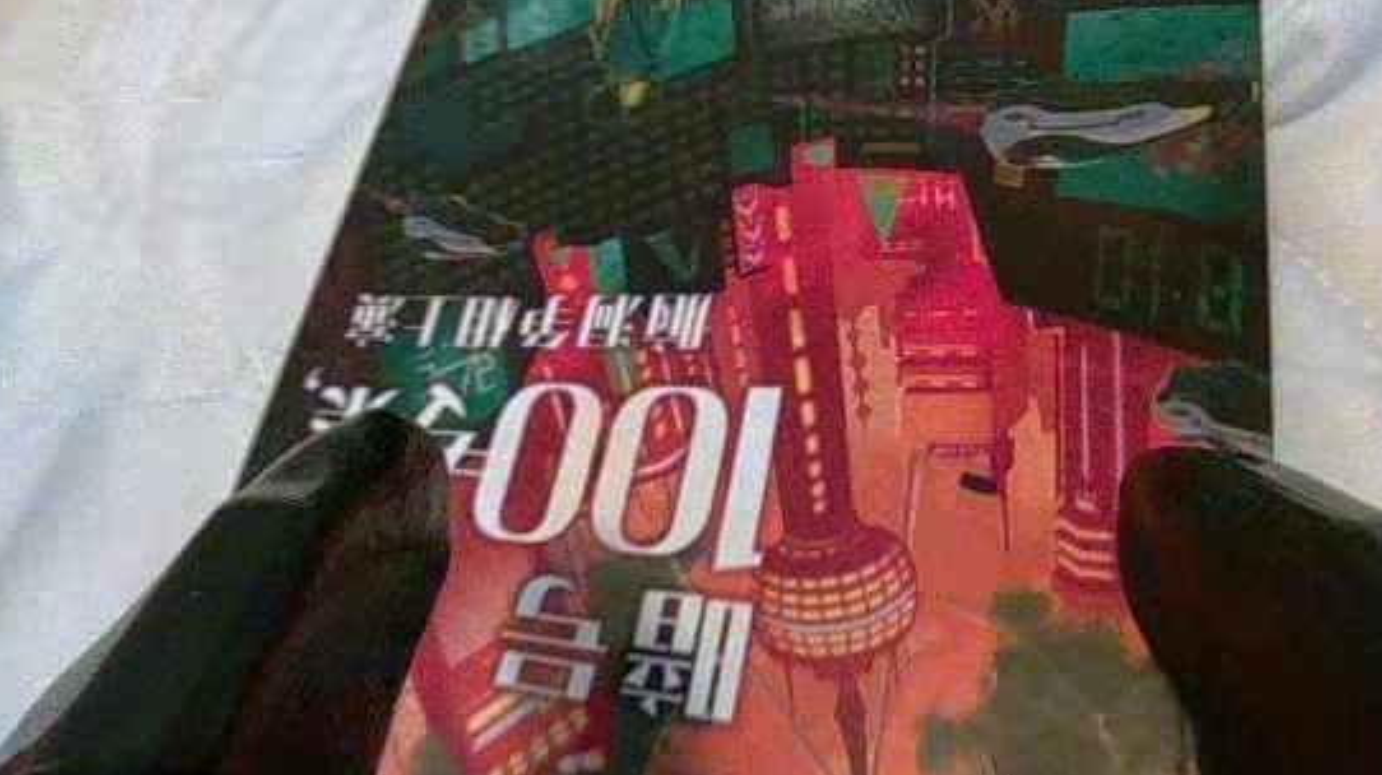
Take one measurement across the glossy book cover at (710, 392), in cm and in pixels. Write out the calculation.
True size ~ 13.7 cm
Edges: (275, 402), (1266, 381)
Size in the image = sqrt((1266 - 275)**2 + (402 - 381)**2) = 991 px
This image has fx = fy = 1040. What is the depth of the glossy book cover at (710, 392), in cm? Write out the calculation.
Depth = focal length * true size / size in the image = 1040 * 13.7 / 991 = 14.4 cm
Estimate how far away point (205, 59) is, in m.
0.24
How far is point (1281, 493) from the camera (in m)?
0.08
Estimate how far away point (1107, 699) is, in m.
0.10
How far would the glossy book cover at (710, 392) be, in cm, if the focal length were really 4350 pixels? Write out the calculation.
Depth = focal length * true size / size in the image = 4350 * 13.7 / 991 = 60.1 cm
